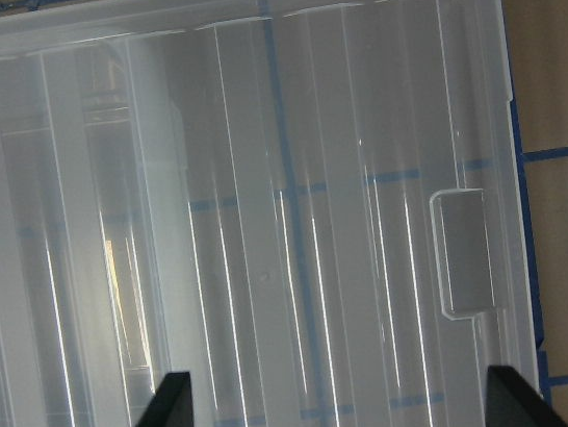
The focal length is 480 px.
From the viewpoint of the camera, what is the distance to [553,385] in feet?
1.670

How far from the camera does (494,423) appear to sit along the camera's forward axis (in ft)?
0.460

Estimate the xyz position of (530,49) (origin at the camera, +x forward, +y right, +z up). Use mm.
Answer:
(484, 252, 168)

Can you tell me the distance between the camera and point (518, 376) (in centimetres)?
13.2

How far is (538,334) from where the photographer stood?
506mm

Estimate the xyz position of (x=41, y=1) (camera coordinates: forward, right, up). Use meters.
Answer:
(0.520, -0.259, 0.226)

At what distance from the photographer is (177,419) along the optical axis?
0.132 metres

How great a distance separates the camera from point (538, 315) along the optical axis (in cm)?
50.4

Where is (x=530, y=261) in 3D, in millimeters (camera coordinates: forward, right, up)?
(501, 258, -51)

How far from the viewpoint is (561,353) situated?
0.506 meters

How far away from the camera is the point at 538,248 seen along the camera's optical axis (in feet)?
1.637

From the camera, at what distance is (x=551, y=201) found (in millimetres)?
494

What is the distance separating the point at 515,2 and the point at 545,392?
0.410 meters
